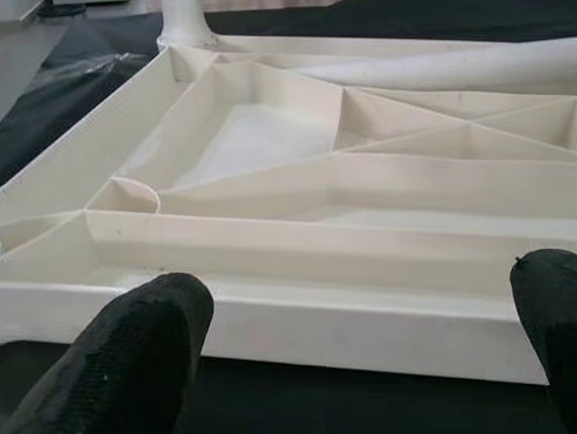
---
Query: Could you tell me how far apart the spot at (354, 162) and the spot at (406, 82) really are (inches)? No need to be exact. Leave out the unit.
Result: 6
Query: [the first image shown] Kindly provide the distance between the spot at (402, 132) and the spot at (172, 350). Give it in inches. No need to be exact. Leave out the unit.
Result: 11
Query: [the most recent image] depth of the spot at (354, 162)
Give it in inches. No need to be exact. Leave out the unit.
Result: 10
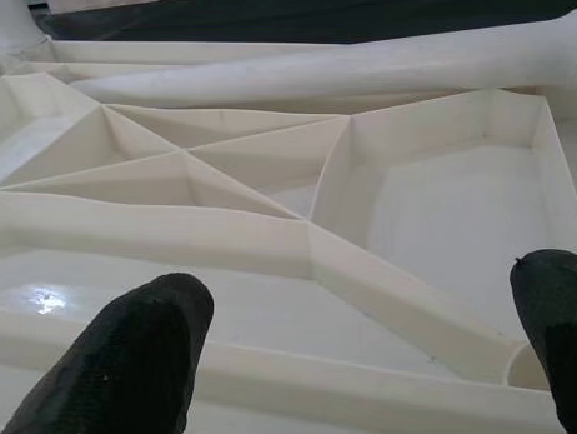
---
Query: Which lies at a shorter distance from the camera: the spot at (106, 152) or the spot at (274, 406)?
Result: spot at (274, 406)
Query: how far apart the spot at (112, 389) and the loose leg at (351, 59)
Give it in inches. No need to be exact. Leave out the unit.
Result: 10
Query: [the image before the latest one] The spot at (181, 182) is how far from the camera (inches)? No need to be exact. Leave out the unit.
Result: 12
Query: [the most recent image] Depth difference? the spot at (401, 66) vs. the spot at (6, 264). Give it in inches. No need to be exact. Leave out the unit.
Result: 2
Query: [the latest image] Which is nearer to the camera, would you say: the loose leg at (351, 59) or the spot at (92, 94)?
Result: loose leg at (351, 59)
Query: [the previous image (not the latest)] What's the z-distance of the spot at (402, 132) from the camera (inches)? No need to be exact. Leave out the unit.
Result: 13
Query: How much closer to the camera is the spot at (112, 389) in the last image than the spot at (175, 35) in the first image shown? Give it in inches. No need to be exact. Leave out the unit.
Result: 15
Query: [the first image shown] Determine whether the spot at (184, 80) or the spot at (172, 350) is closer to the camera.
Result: spot at (172, 350)
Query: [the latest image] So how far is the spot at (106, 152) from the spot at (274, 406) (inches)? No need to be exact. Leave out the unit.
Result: 9
